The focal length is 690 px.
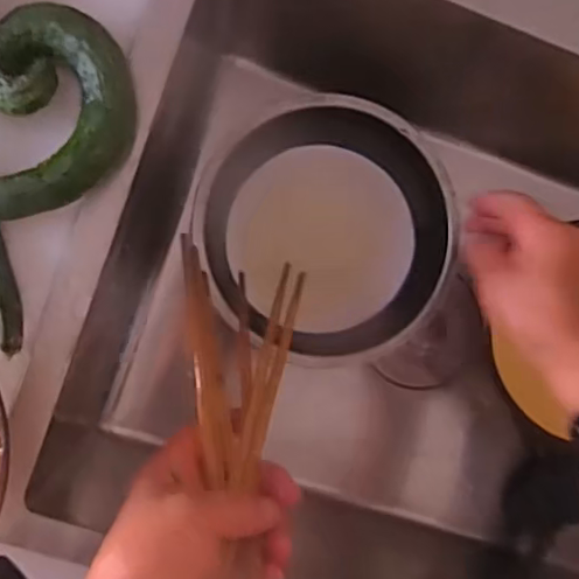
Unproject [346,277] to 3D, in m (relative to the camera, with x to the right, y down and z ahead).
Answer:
(0.044, -0.009, 0.543)

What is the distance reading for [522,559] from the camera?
2.062 ft

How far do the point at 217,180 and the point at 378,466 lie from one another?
47.2cm

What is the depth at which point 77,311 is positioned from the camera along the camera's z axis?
0.39 metres

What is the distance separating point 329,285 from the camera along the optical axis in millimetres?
542

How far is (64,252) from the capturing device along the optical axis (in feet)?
1.28

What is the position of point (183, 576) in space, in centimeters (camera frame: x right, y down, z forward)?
(-4.9, 13.2, 31.8)

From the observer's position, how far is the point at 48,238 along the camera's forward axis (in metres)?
0.39

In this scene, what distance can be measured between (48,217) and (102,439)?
0.788 feet

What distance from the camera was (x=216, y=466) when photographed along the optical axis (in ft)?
1.24

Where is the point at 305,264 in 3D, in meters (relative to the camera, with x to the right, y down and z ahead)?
(0.012, -0.019, 0.539)

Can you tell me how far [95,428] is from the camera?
0.55 metres

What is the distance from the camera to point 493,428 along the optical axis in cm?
82.0

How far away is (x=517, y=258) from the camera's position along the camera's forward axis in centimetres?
43.1
